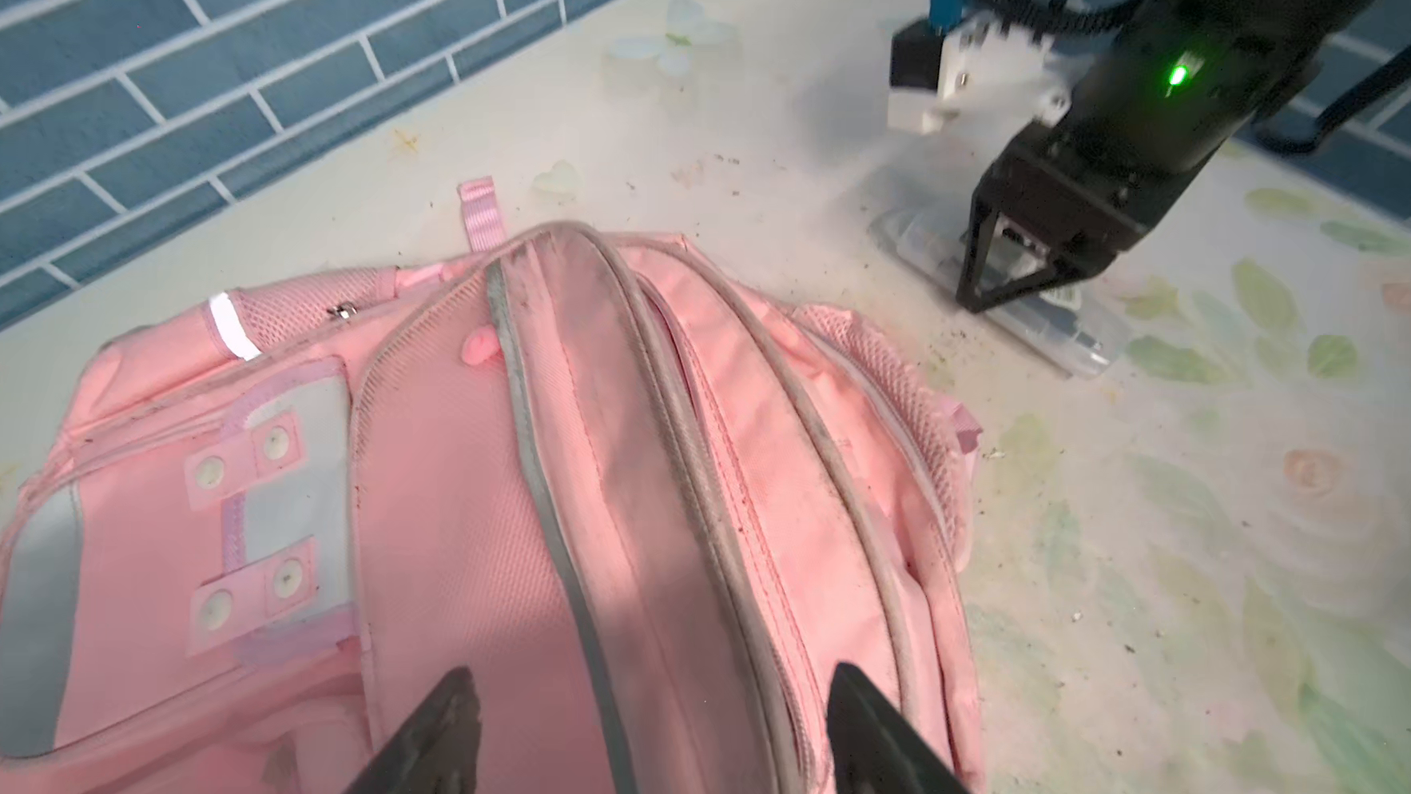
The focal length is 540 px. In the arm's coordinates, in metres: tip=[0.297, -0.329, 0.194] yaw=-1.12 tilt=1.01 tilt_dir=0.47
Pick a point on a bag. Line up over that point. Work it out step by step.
Bag: at (569, 469)
Going straight down, the gripper lands at: (647, 706)
Gap right in the image ≈ -0.027 m
Gap up in the image ≈ 0.068 m
Image right, in the arm's axes = (cos(yaw), sin(yaw)) = (cos(-1.12), sin(-1.12)) = (0.436, -0.900)
Image up, in the arm's axes = (-sin(yaw), cos(yaw)) = (0.900, 0.436)
Move = gap right × image right + gap up × image up = -0.027 × (0.436, -0.900) + 0.068 × (0.900, 0.436) = (0.049, 0.054) m
New position = tip + move = (0.297, -0.329) + (0.049, 0.054) = (0.346, -0.275) m
Length of the move = √(0.049² + 0.054²) = 0.073 m
Lined up before moving (within 0.02 m)? 0.073 ≥ 0.02, so no
